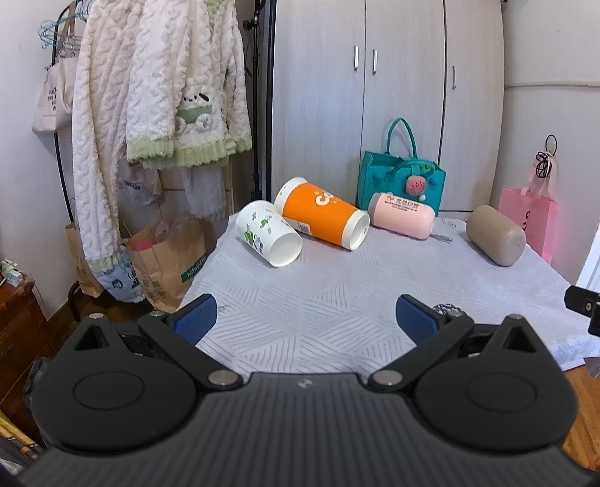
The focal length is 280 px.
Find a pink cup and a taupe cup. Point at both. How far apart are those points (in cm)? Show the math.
Pink cup: at (401, 215), depth ≈ 46.0 cm
Taupe cup: at (494, 236), depth ≈ 38.3 cm
Difference in the image plane ≈ 15.3 cm
Depth difference = 46.0 - 38.3 = 7.7 cm
Total distance = √(difference in the image plane² + depth difference²) = √(15.3² + 7.7²) = 17.1 cm
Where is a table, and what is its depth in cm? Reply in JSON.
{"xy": [337, 300], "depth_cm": 31.0}
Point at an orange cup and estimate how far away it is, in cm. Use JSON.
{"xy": [322, 215], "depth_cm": 41.5}
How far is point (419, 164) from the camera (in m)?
0.901
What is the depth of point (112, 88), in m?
0.615
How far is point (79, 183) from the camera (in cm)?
61.0
